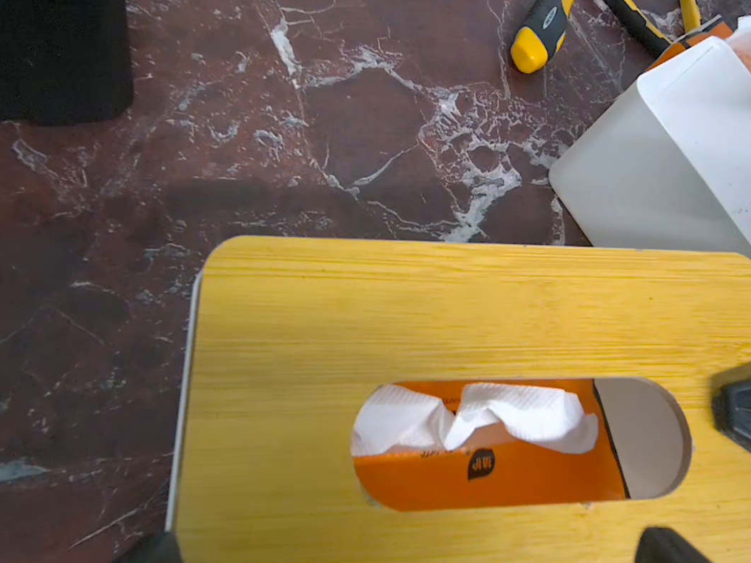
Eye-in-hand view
**Question:** Work out how far the orange pack at (501, 481) is from the camera's viewpoint.
A) 6.8 inches
B) 4.7 inches
C) 9.9 inches
D) 3.3 inches
**Answer:** A)

**Question:** left or right of the gripper, the orange pack at (501, 481)?
A) right
B) left
**Answer:** A)

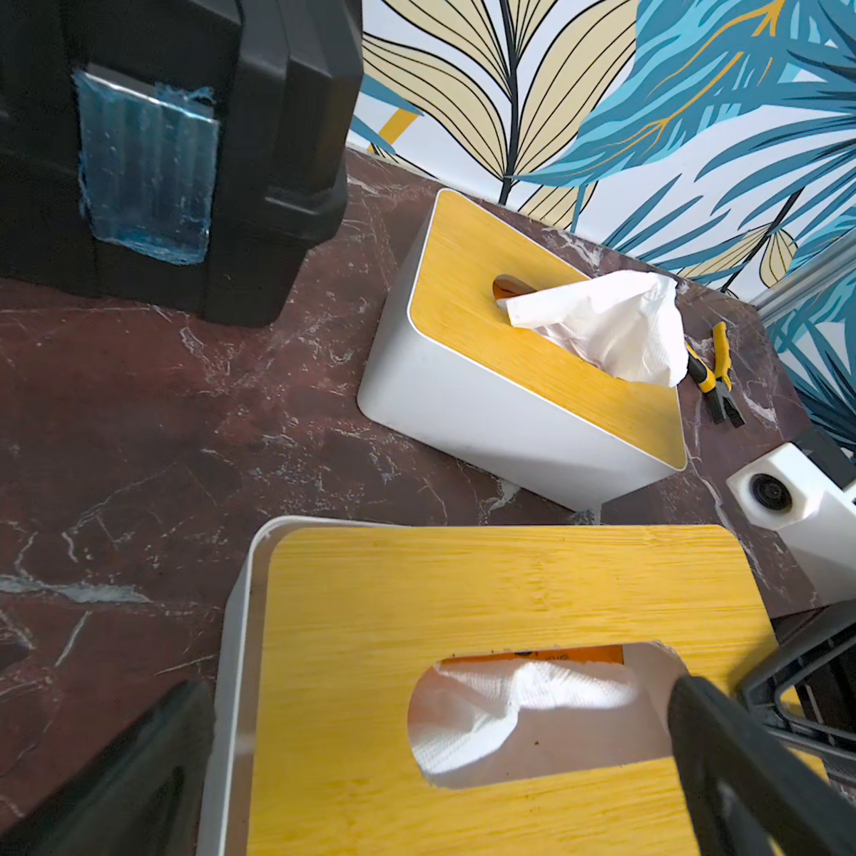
**Question:** Work out how far the tissue paper at (496, 705) is from the camera's viewpoint.
A) 6.9 inches
B) 12.6 inches
C) 23.1 inches
**Answer:** A)

**Question:** left or right of the gripper, the tissue paper at (496, 705)?
A) left
B) right
**Answer:** B)

